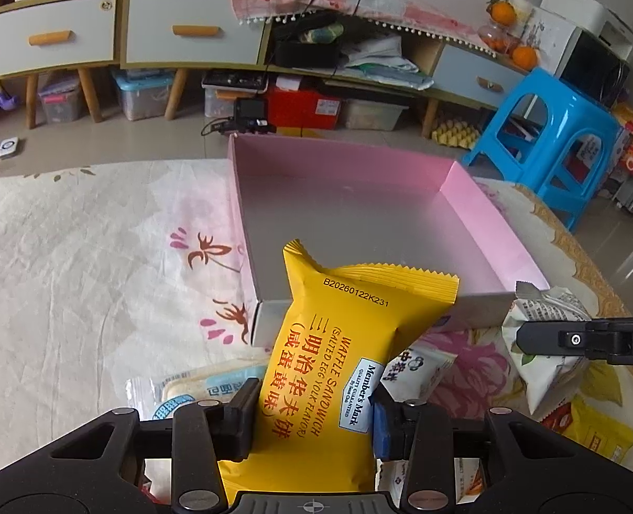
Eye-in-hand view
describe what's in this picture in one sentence a black gripper is over a cloth-covered table with wrapped snacks and an open pink box, with drawers, storage bins and a blue plastic stool in the background.
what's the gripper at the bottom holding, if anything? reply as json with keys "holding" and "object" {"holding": true, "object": "yellow waffle sandwich packet"}
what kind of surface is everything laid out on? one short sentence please it's a table covered with a pale cloth that has a floral pattern.
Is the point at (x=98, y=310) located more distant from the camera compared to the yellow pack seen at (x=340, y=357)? yes
